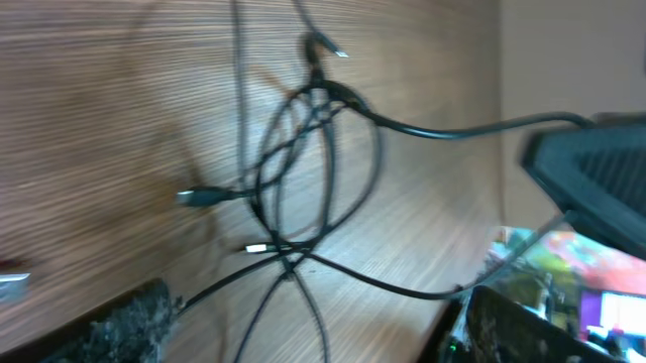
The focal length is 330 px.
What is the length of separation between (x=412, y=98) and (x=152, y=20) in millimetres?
316

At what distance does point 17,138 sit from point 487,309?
0.184 metres

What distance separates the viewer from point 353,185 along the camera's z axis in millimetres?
325

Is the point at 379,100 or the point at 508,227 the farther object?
the point at 508,227

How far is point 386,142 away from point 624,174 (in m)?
0.246

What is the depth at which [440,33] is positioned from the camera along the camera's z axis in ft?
1.553

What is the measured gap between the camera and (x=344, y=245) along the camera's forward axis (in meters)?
0.319

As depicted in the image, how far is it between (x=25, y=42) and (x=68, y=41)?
0.048ft

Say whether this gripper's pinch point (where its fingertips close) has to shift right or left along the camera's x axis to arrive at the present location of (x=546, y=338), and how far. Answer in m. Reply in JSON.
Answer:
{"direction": "right", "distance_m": 0.045}

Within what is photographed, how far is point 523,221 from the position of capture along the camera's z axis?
2.867 feet

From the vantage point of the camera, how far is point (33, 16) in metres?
0.136

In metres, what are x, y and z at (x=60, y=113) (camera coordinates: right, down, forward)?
(-0.117, -0.031, 0.144)

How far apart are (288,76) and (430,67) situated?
0.280 metres

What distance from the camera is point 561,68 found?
0.714 m

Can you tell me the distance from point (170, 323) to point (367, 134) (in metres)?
0.275

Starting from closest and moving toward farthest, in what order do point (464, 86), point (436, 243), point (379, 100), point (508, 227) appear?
point (379, 100), point (436, 243), point (464, 86), point (508, 227)

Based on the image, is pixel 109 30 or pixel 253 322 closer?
pixel 109 30

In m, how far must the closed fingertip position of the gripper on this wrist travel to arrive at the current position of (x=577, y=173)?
0.119

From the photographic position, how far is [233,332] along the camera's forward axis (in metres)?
0.224

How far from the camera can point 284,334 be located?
0.261 metres

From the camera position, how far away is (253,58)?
0.223 metres

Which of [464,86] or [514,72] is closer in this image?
[464,86]

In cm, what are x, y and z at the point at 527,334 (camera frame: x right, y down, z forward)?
(4.3, 3.2, 6.8)

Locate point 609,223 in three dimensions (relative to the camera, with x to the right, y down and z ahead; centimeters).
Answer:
(12.0, 1.7, 13.6)

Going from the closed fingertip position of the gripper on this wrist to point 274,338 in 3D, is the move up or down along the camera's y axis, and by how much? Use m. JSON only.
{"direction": "down", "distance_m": 0.087}

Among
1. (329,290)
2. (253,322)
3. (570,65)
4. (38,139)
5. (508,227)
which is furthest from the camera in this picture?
(508,227)

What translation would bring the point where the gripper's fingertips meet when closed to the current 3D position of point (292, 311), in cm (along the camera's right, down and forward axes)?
(-2.5, 7.1, 17.2)
